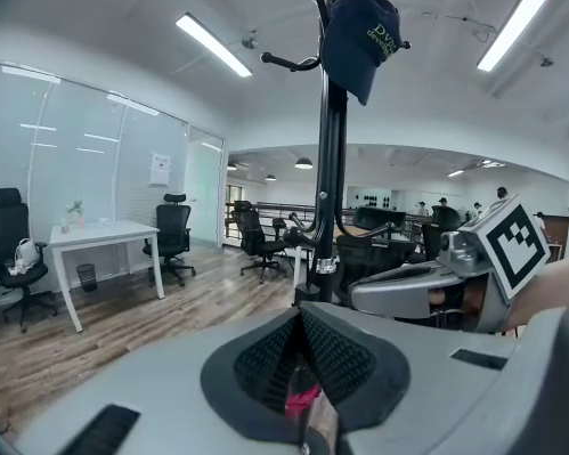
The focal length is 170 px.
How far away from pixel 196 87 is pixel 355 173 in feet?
12.128

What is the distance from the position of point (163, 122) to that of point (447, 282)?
343.8 centimetres

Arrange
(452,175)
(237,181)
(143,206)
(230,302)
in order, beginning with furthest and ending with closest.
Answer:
1. (237,181)
2. (452,175)
3. (143,206)
4. (230,302)

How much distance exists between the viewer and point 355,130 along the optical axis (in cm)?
247.4

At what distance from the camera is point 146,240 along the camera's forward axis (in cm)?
201.1

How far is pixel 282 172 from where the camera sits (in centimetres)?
428.8

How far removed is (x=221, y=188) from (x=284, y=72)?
8.642ft

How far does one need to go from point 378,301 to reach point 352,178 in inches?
154.89

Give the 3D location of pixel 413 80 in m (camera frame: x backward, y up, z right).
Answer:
(-1.778, 2.406, 2.045)

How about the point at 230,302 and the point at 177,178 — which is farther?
the point at 177,178

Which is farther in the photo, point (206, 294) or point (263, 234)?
point (263, 234)

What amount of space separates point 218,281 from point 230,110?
350.4cm

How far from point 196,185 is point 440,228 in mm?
3872

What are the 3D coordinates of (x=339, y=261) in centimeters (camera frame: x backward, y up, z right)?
(-122.8, -25.9, 40.3)

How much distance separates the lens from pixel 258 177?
14.920ft

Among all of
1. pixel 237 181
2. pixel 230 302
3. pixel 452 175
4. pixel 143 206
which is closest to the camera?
pixel 230 302

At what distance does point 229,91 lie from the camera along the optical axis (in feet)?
9.540

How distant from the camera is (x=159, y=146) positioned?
7.449 feet

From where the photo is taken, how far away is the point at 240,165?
4474 millimetres

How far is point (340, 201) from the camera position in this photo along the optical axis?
28.7 cm

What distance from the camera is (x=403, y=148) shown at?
2.265 metres

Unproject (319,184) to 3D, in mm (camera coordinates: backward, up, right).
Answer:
(-280, 73, 59)
